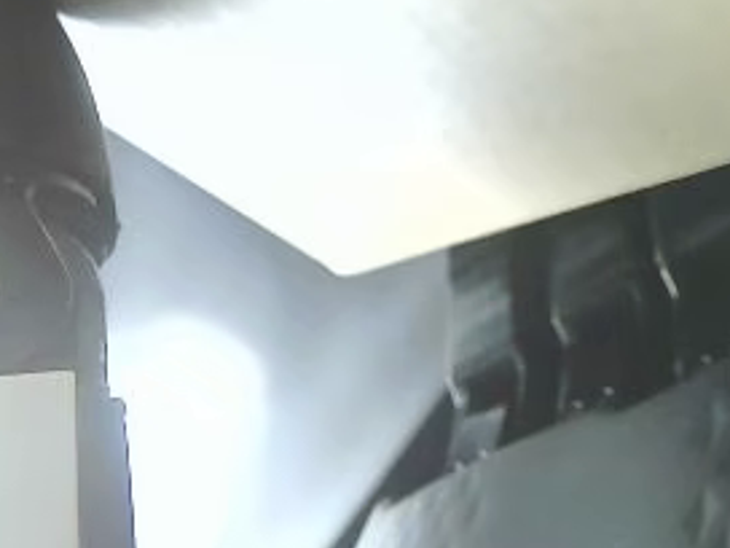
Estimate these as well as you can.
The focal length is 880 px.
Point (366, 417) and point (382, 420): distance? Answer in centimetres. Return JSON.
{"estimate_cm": 0.8}
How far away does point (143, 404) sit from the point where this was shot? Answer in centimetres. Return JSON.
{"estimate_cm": 42.4}
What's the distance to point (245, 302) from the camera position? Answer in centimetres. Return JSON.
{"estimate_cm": 42.4}
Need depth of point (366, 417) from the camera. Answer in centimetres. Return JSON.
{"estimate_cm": 42.5}
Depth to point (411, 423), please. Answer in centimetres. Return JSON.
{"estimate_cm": 42.6}
